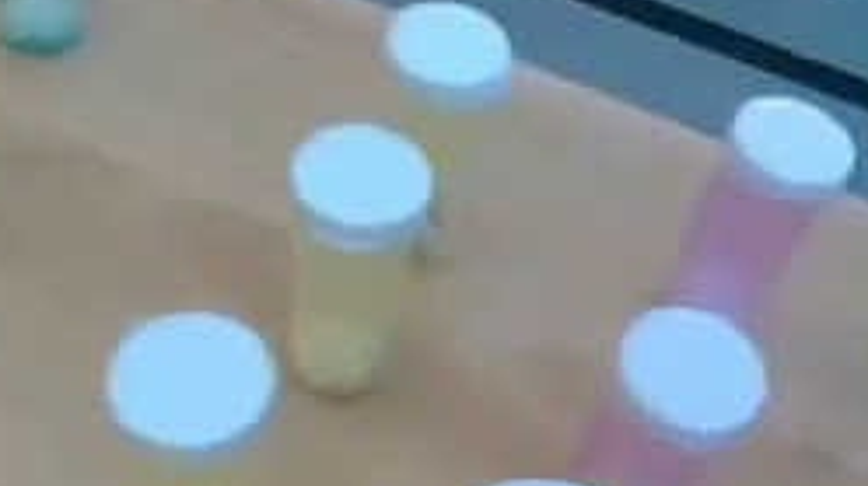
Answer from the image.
is the white cap at (194, 365) over 5cm wide
Yes or no?
No
As seen in the photo, which lies farther from the camera: the pink bottle at (785, 169) or the white cap at (194, 365)?
The pink bottle
In the actual world, the pink bottle at (785, 169) is how far from the white cap at (194, 365)?
13.3cm
